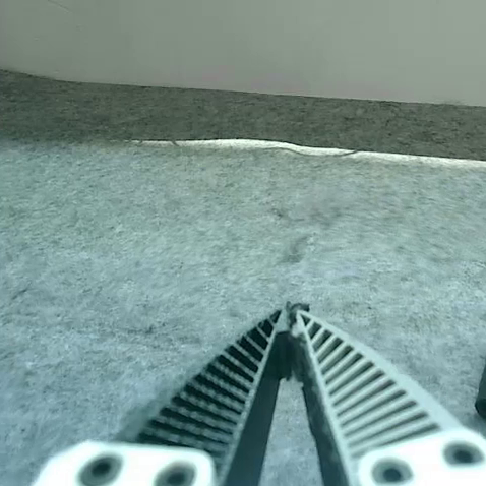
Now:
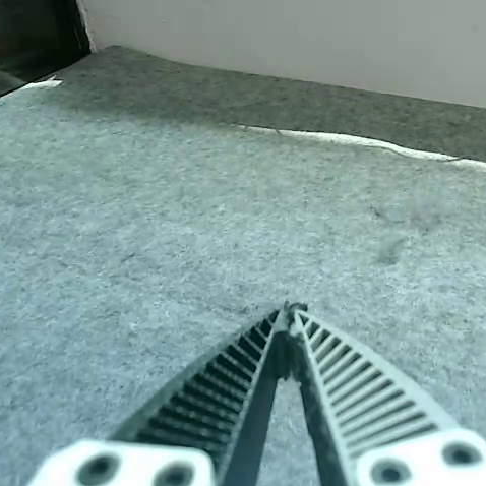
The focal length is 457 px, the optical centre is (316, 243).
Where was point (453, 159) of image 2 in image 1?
[350, 152]
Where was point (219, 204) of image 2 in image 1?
[116, 225]
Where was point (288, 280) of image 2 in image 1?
[193, 292]
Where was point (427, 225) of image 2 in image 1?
[327, 219]
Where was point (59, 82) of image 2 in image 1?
out of view
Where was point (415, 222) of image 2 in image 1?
[315, 218]
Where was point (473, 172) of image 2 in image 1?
[369, 163]
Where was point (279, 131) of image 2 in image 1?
[175, 143]
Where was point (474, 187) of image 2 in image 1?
[370, 177]
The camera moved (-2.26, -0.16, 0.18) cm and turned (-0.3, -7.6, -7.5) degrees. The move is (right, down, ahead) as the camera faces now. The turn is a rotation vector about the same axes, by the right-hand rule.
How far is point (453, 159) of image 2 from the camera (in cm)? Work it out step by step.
Same point in image 1: (350, 152)
Lens distortion: small
Without the rotation = (350, 152) rotated by (0.3, 7.6, 7.5) degrees = (424, 157)
Parallax in x = 424 - 453 = -29 px
Pixels from centre = 424 - 316 = 108 px
Depth = (focal length * move right - pixels from centre * move ahead) / parallax = (457 * (-2.26) - 108 * 0.18) / (-29) = (-1032.82 - 19.44) / (-29) = -1052.26 / (-29) = 36.3 cm
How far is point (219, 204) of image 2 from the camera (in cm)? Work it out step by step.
Same point in image 1: (116, 225)
Lens distortion: small
Without the rotation = (116, 225) rotated by (0.3, 7.6, 7.5) degrees = (188, 203)
Parallax in x = 188 - 219 = -31 px
Pixels from centre = 188 - 316 = -128 px
Depth = (focal length * move right - pixels from centre * move ahead) / parallax = (457 * (-2.26) - (-128) * 0.18) / (-31) = (-1032.82 - (-23.04)) / (-31) = -1009.78 / (-31) = 32.6 cm
